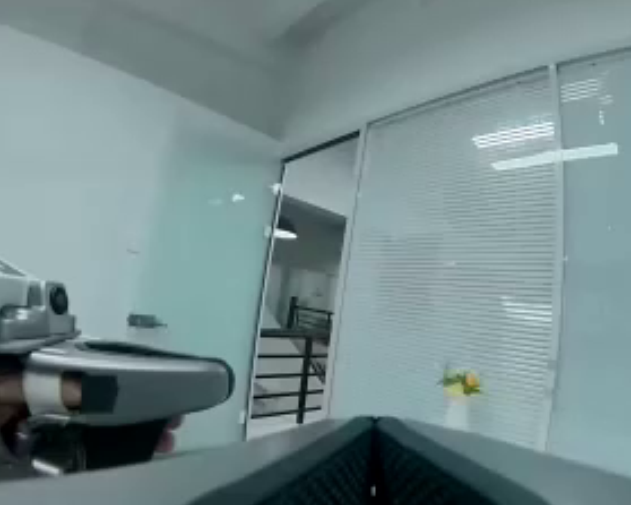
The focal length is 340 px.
(1) Need the farther of point (577, 170) and point (342, 5) from the camera. Reply in plain English.
Solution: Point (342, 5) is farther.
(2) Need the farther of point (485, 329) and point (566, 270) from the camera. Reply in plain English.
Solution: Point (485, 329) is farther.
(3) Need the farther of point (191, 340) and point (532, 257) from the camera. Reply in plain English.
Solution: Point (191, 340) is farther.
